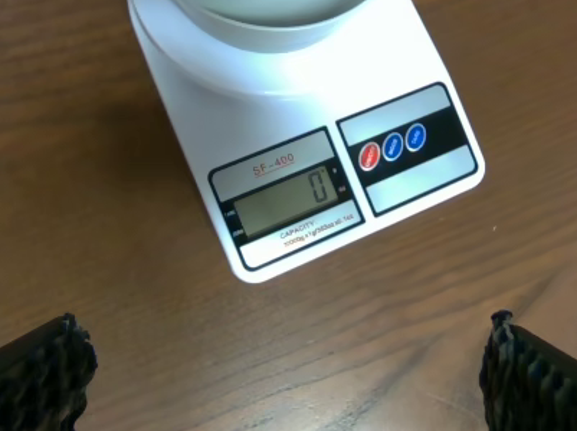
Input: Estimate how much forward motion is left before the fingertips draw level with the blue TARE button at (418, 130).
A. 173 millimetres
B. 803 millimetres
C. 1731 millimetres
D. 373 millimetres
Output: A.
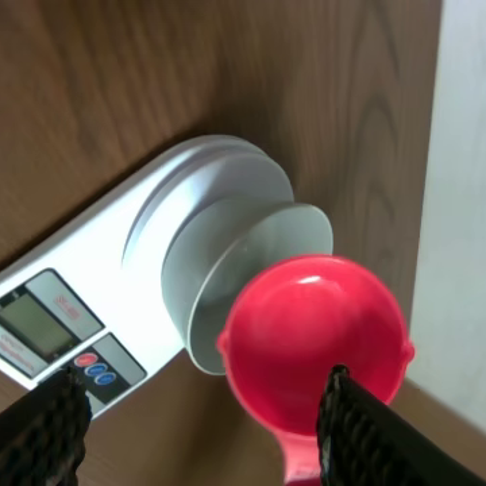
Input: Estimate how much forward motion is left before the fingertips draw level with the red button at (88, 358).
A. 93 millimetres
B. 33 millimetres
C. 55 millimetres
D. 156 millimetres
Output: D.
